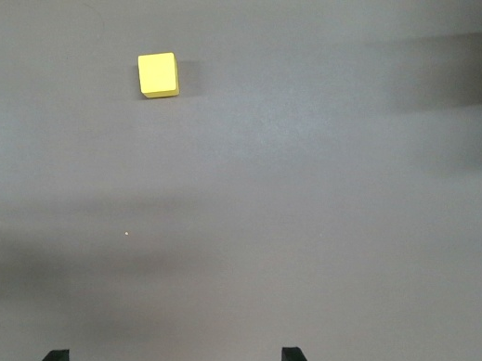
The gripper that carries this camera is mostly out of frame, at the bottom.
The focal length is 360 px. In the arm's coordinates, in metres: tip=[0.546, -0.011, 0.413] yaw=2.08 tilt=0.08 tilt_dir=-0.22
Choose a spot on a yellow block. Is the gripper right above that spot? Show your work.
Yellow block: pixel (157, 69)
Where the gripper would land: (205, 215)
Offset right in the picture ~ -0.061 m
Offset up in the picture ~ 0.211 m
Picture right, in the arm's axes = (cos(yaw), sin(yaw)) = (cos(2.08), sin(2.08)) = (-0.487, 0.873)
Picture up, in the arm's axes = (-sin(yaw), cos(yaw)) = (-0.873, -0.487)
Move = offset right * picture right + offset up * picture up = -0.061 * (-0.487, 0.873) + 0.211 * (-0.873, -0.487) = (-0.154, -0.156) m
Goal = tip + move = (0.546, -0.011) + (-0.154, -0.156) = (0.392, -0.167) m
Length of the move = sqrt((-0.154)**2 + (-0.156)**2) = 0.219 m
Lined up (within 0.02 m)? 0.219 >= 0.02, so no
